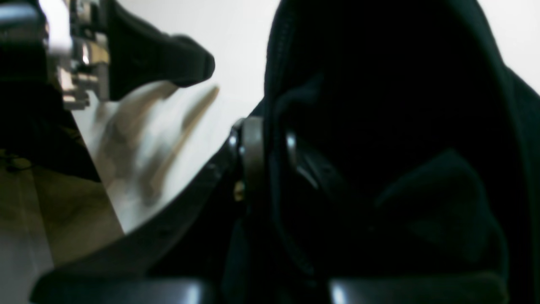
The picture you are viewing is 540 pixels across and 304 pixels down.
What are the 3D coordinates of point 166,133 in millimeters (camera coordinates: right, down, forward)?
(-101, -18, 225)

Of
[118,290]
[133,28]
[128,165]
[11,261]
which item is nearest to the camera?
[118,290]

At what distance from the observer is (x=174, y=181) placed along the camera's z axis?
209 mm

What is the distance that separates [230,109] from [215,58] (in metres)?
0.062

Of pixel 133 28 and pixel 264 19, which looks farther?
pixel 264 19

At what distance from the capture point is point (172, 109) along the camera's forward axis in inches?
9.05

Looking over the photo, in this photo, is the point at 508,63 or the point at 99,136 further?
the point at 99,136

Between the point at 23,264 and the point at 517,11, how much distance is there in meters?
1.768

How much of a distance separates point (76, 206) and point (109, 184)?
1.342m

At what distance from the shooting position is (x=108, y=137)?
24.5 cm

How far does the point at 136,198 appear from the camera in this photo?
21.6 cm

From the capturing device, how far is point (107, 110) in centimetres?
25.6

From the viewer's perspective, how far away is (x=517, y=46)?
0.161 m

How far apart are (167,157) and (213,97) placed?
7.1cm

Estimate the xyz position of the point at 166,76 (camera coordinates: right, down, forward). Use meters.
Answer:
(-0.076, -0.056, 0.169)

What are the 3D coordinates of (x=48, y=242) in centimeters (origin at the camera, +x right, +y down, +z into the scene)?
(-117.2, 47.9, 120.3)

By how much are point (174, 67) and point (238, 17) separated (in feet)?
0.362

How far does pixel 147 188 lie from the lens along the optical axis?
0.705 ft

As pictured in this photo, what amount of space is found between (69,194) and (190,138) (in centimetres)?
147.9

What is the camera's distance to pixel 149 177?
0.217 m

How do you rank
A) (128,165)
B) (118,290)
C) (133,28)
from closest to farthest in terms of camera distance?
(118,290) → (133,28) → (128,165)

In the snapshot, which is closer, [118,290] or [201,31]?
[118,290]

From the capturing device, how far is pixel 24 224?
1.181 m
